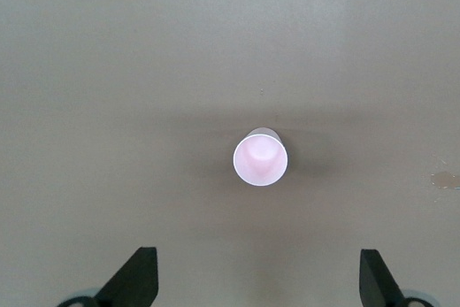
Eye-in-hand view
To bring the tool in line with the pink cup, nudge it left.
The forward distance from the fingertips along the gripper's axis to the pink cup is 40 centimeters.
